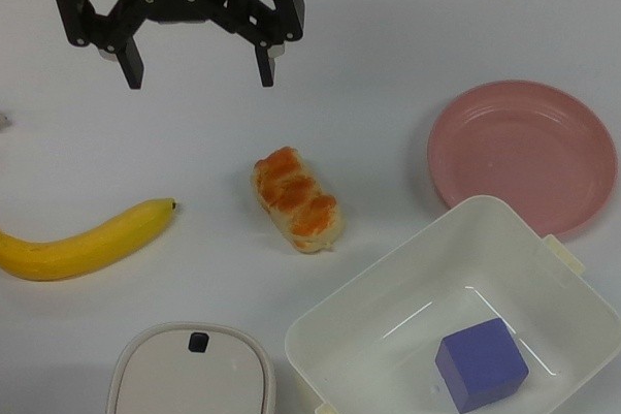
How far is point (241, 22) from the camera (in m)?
0.57
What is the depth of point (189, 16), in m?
0.57
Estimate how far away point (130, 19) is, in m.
0.57
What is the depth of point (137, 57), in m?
0.63
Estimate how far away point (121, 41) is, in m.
0.59
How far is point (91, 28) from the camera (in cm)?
59.3
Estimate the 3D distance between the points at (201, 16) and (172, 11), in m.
0.02
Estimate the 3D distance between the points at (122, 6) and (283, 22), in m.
0.10
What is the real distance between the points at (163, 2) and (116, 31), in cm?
4.3
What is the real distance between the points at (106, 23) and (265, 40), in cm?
10.6
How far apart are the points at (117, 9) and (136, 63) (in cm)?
5.3
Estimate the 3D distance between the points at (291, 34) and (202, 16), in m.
0.06
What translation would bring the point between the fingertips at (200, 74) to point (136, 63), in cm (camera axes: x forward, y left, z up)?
-0.4, 4.4, 0.7
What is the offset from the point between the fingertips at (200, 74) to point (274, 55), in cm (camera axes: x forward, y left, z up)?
-3.1, -5.3, 0.5
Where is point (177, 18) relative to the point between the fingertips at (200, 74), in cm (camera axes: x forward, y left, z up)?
-6.4, 0.5, 2.0
